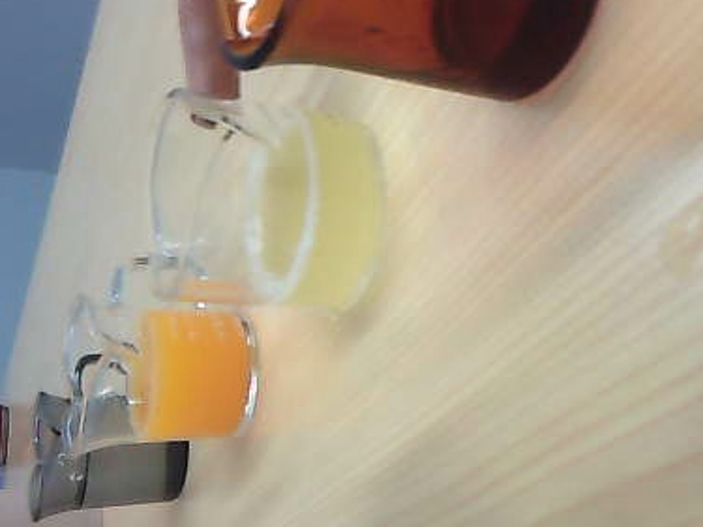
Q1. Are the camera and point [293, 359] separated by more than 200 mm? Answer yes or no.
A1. yes

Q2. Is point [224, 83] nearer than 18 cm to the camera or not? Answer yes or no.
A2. no

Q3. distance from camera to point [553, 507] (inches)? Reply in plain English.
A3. Measured from the camera, point [553, 507] is 6.6 in away.

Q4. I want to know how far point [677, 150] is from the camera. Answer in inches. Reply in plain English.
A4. Point [677, 150] sits 5.7 in from the camera.

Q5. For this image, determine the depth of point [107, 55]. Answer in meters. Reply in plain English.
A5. In this image, the depth of point [107, 55] is roughly 0.690 m.

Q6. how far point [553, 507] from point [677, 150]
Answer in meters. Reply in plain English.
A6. The distance from point [553, 507] to point [677, 150] is 0.075 m.

